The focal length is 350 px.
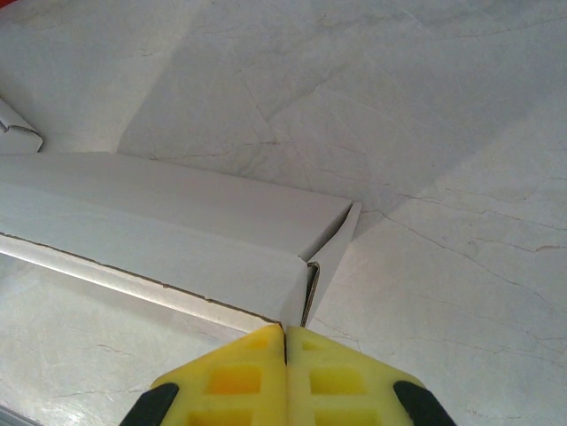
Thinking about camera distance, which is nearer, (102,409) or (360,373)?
(360,373)

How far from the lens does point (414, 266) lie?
216mm

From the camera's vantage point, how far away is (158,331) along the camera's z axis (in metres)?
0.273

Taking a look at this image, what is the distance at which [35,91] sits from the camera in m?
0.301

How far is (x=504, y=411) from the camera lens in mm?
204

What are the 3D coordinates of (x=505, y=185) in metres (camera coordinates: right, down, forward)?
(0.131, -0.016, 0.200)

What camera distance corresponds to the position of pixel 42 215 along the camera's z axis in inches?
5.11

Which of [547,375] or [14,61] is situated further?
[14,61]

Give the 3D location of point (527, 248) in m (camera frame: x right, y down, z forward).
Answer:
(0.143, 0.020, 0.198)

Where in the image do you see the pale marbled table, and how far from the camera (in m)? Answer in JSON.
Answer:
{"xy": [425, 133], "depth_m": 0.212}

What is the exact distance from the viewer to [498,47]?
0.651 feet

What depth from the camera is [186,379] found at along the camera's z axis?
0.213ft

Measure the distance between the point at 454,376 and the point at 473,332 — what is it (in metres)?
0.030

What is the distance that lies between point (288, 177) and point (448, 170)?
0.100 metres

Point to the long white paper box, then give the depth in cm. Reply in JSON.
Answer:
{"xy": [177, 231], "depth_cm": 12.9}

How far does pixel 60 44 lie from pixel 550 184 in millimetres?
373

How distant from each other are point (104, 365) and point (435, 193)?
0.291 m

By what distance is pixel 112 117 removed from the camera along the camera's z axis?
278 mm
